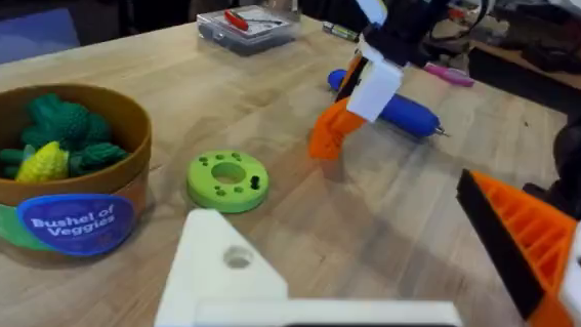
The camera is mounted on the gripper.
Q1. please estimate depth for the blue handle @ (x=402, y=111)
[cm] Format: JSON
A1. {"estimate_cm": 59}

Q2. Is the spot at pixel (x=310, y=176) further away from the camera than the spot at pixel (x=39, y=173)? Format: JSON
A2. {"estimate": true}

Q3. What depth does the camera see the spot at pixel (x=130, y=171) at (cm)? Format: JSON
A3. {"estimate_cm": 28}

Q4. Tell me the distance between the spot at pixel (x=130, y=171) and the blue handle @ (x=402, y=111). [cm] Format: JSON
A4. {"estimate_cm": 44}

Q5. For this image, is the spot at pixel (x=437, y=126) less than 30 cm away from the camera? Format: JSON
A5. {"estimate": false}

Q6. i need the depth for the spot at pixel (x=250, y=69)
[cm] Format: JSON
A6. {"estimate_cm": 68}

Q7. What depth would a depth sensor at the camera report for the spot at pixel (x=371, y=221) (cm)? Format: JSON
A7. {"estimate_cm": 42}

